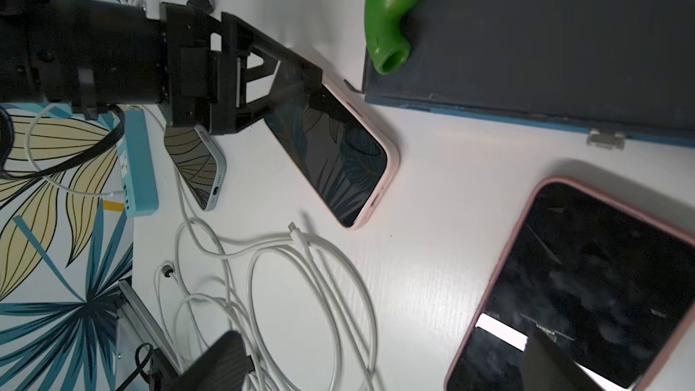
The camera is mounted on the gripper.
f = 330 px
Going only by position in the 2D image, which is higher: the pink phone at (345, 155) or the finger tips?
In the 2D image, the pink phone at (345, 155) appears higher than the finger tips.
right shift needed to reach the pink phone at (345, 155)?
no
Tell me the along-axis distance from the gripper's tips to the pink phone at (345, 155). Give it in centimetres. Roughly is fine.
Something like 17cm.
